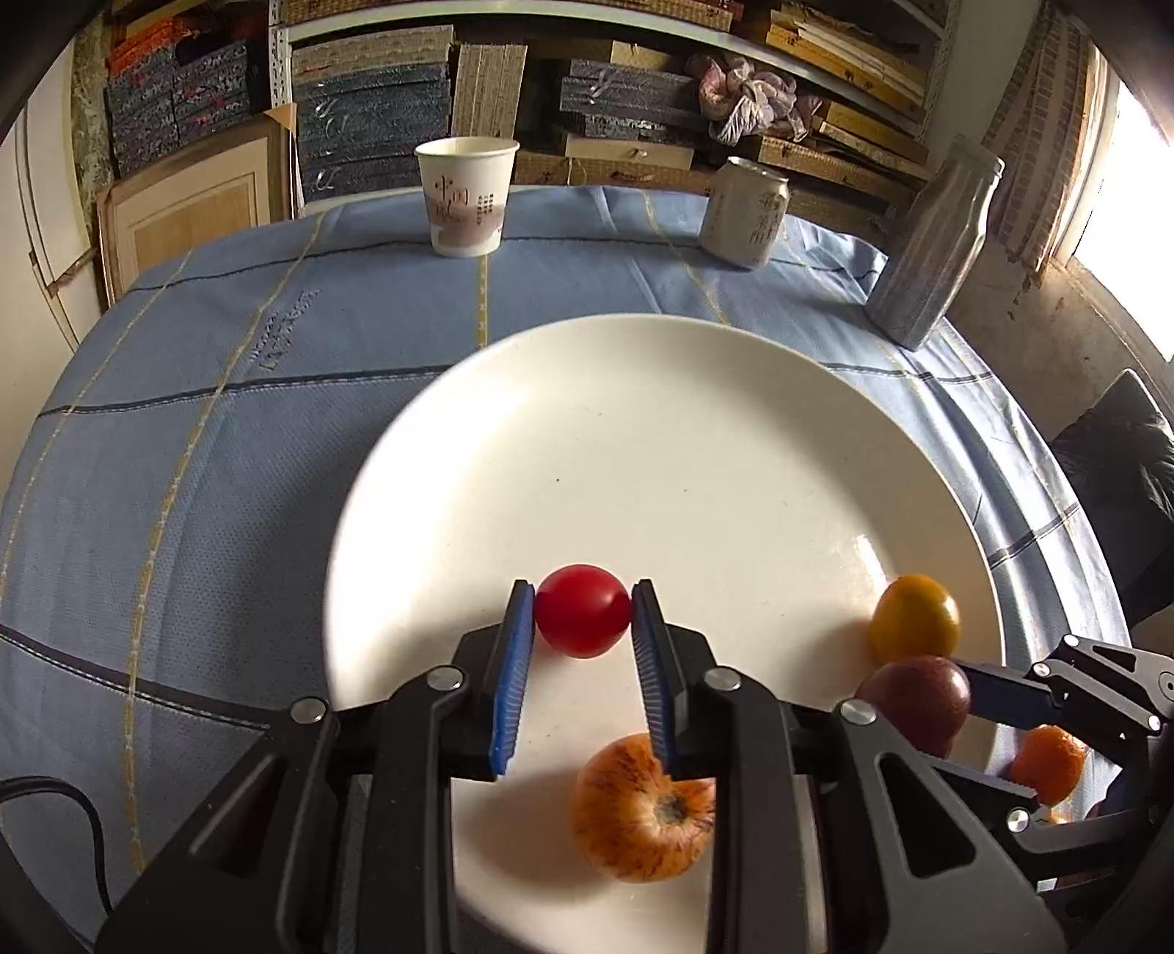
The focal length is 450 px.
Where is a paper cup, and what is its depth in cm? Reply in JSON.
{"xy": [465, 196], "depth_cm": 25.1}
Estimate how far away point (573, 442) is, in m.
0.183
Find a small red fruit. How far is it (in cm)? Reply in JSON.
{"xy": [584, 610], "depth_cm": 11.8}
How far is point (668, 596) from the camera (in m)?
0.152
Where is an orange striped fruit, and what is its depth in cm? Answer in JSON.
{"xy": [643, 806], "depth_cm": 8.2}
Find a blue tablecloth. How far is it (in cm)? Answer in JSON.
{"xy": [219, 412], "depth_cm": 18.1}
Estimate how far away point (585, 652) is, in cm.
12.0
